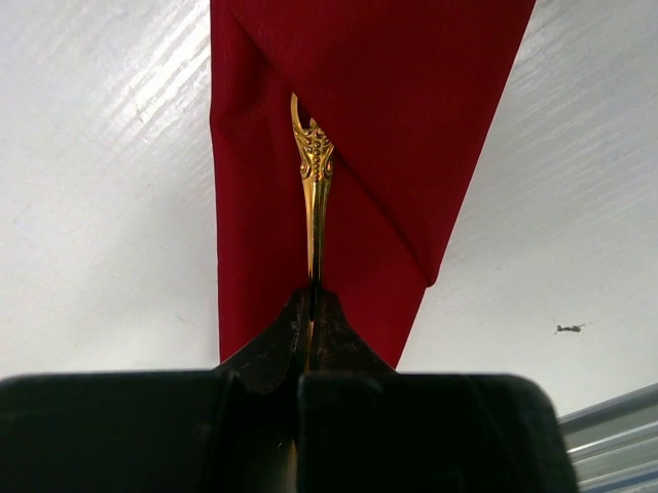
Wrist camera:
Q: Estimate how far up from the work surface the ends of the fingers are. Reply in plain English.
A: The drop is 21 mm.
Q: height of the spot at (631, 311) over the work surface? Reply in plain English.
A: It's 0 mm up.
